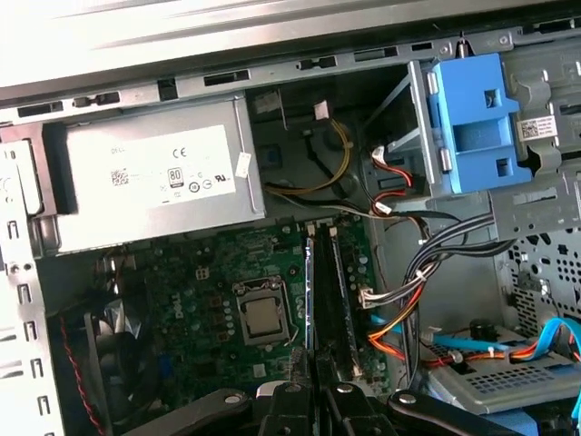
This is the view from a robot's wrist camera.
Tell me how far into the scene the point at [535, 381] sits, measured from the camera.
a: 26.7 cm
b: 17.7 cm
=> a
Which has more distance from the camera: the point at [434, 276] or the point at [309, 62]?
a: the point at [434, 276]
b: the point at [309, 62]
=> a
the depth at the point at [534, 354]?
a: 56.2 cm
b: 109.4 cm
c: 28.8 cm
d: 14.8 cm
=> c
Is the point at [41, 354] set back farther from the camera than the point at [465, 372]?
a: Yes
b: No
=> b
Find the depth of the point at [79, 394].
a: 70.4 cm
b: 47.8 cm
c: 22.0 cm
d: 32.4 cm
=> c
Find the real distance, not the image one, between the point at [79, 394] and the point at [534, 354].
a: 66.9 cm
b: 16.8 cm
c: 33.5 cm
=> c
how far the point at [309, 62] from the point at [465, 372]
a: 114.4 cm
b: 55.8 cm
c: 234.4 cm
d: 27.2 cm
=> d
